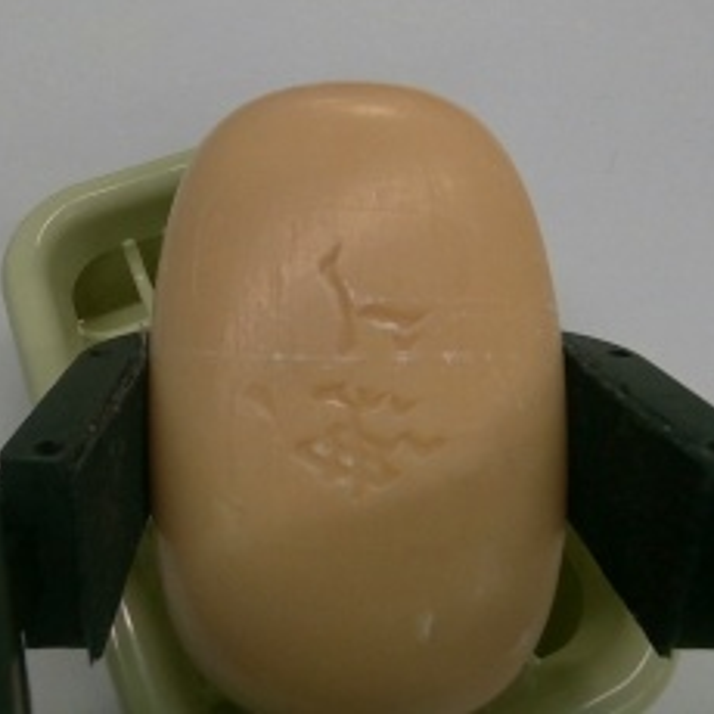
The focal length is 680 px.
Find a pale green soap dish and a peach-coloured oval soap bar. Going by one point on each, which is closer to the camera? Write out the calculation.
Pale green soap dish: at (85, 246), depth ≈ 13.5 cm
Peach-coloured oval soap bar: at (358, 439), depth ≈ 7.0 cm
Compare the depths: 7.0 < 13.5
Closer: peach-coloured oval soap bar
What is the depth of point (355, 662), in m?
0.068
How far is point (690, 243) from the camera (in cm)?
16.8
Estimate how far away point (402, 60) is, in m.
0.195
